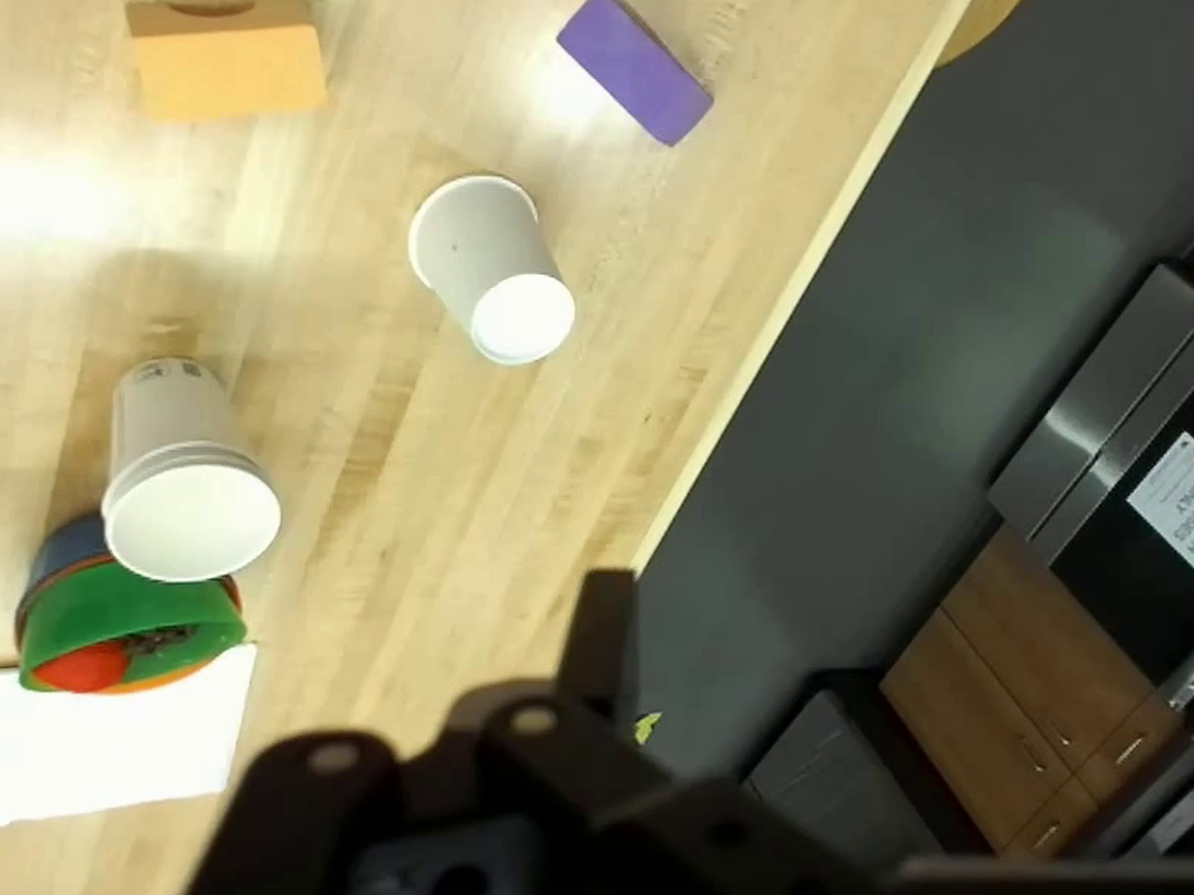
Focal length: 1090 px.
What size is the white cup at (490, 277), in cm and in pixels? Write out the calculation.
Actual size: about 11.5 cm
Opposite edges: (450, 180), (526, 362)
Size in the image = sqrt((526 - 450)^2 + (362 - 180)^2) = 197 px
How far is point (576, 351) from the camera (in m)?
0.738
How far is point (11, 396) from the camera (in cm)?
57.9
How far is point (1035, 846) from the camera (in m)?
2.521
